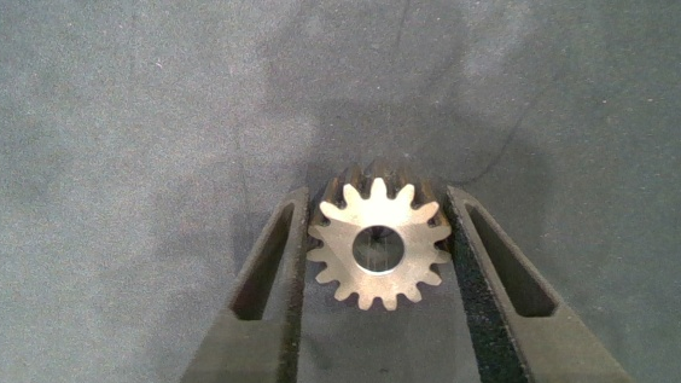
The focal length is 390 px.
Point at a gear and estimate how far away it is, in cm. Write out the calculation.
Pixel: (378, 253)
Opposite edges: (377, 297), (382, 177)
Apparent size = sqrt((382 - 377)^2 + (297 - 177)^2) = 120 px
Physical size: about 3.6 cm
Depth = focal length * physical size / apparent size = 390 * 3.6 / 120 = 11.7 cm
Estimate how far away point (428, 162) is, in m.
0.124
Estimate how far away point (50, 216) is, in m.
0.144
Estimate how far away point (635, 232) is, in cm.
12.8
